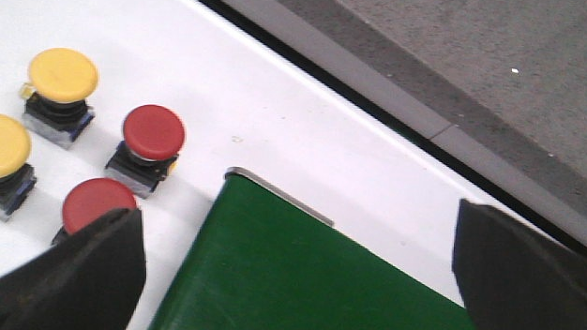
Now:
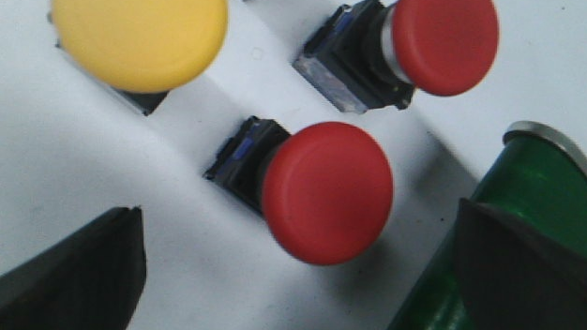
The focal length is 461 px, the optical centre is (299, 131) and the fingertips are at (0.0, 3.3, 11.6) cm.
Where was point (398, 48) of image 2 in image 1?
[128, 143]
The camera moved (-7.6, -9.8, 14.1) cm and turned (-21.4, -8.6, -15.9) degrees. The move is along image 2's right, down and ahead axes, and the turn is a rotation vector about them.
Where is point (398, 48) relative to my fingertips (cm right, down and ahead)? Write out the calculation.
Same point in image 1: (128, 143)
Lens distortion: small
Without the rotation = (128, 143) rotated by (21.4, 8.6, 15.9) degrees = (221, -72)
Parallax in x = 221 − 398 = -177 px
Pixels from centre = 221 − 299 = -78 px
Depth = (focal length × move right − pixels from centre × move ahead) / parallax = (461 × (-7.6) − (-78) × 14.1) / (-177) = (-3503.6 − (-1099.8)) / (-177) = -2403.8 / (-177) = 13.6 cm
Right of the camera = (x − centre x) × depth / focal length = (398 − 299) × 13.6 / 461 = 2.9 cm
Down from the camera = (y − centre y) × depth / focal length = (48 − 131) × 13.6 / 461 = -2.4 cm
Offset = (right, down, depth) − fingertips = (2.9, -2.4, 13.6) − (0.0, 3.3, 11.6) = (2.9, -5.7, 2.0) cm
Between the fingers? no
